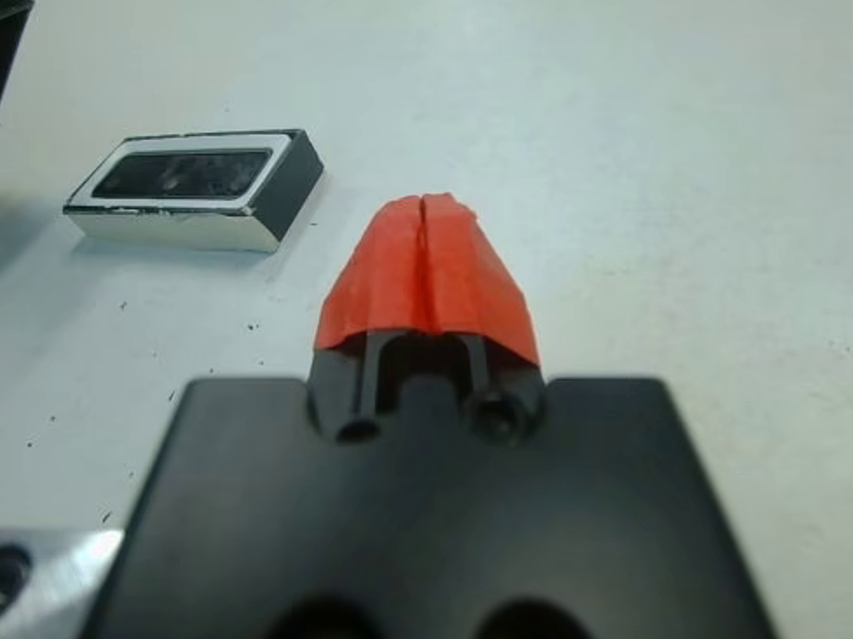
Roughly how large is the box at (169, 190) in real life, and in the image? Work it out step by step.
Physical span ≈ 10.5 cm
Edges: (77, 190), (311, 190)
Span in pixels = 311 - 77 = 234 px
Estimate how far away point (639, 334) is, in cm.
13.8
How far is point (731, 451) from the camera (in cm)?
11.4
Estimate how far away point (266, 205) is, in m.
0.196
